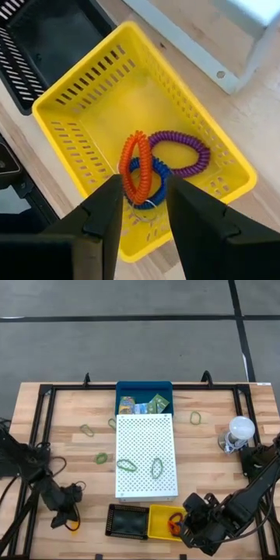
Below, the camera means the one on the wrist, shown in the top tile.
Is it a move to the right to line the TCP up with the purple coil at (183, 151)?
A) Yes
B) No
A) Yes
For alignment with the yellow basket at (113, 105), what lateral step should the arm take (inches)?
Left 0.7 in
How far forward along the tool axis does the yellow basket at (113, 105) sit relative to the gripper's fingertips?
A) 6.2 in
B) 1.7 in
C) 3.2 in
A) 6.2 in
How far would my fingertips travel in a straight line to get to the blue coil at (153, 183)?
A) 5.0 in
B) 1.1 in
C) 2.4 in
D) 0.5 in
A) 5.0 in
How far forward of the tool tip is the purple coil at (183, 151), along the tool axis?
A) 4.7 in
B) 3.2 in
A) 4.7 in
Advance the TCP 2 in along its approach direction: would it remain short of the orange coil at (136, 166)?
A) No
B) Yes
B) Yes
